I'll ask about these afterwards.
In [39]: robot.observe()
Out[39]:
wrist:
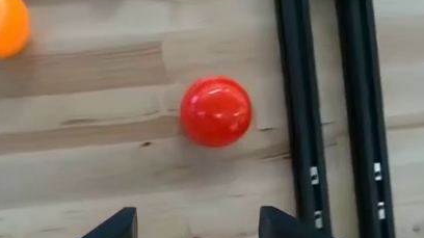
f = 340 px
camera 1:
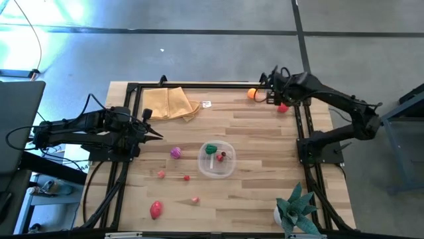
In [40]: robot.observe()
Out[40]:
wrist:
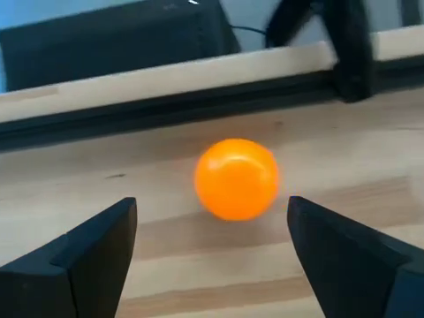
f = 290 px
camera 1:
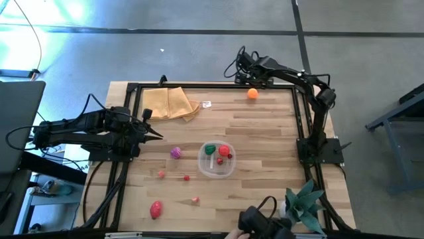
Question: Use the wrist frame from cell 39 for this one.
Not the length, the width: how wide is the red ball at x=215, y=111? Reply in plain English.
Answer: Looks like 0.054 m.

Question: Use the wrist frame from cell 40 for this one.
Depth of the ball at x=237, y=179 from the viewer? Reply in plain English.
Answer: Estimated at 0.165 m.

